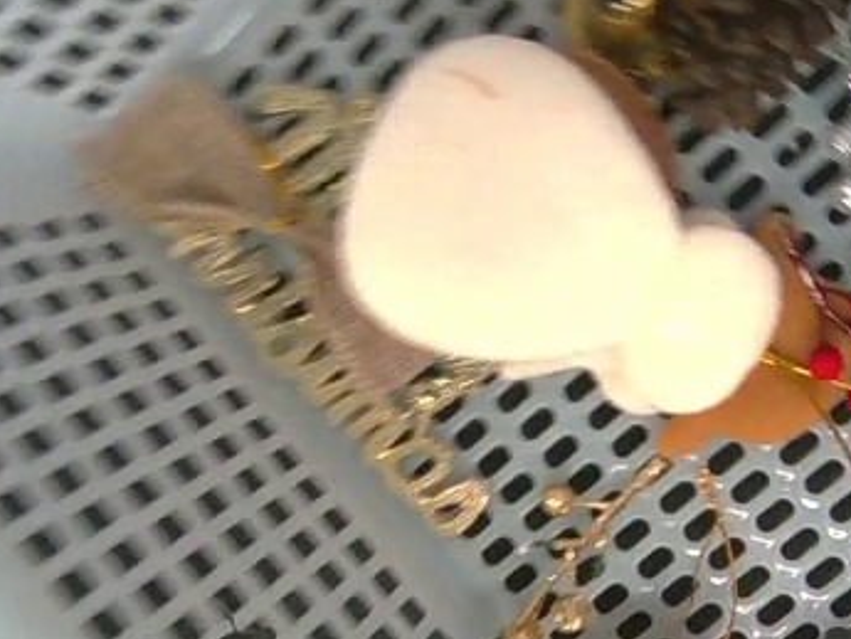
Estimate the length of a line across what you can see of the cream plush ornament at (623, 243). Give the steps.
Actual span ≈ 10.3 cm
Opposite edges: (360, 155), (779, 295)
Apparent span = √((779 − 360)² + (295 − 155)²) = 442 px
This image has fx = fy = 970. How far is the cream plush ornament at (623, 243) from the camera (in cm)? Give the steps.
Depth = focal length × actual span / apparent span = 970 × 10.3 / 442 = 22.6 cm
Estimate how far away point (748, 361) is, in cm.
22.8
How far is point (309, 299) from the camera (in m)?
0.254
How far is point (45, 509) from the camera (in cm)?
20.1
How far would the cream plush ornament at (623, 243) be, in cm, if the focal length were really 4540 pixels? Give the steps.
Depth = focal length × actual span / apparent span = 4540 × 10.3 / 442 = 105.8 cm
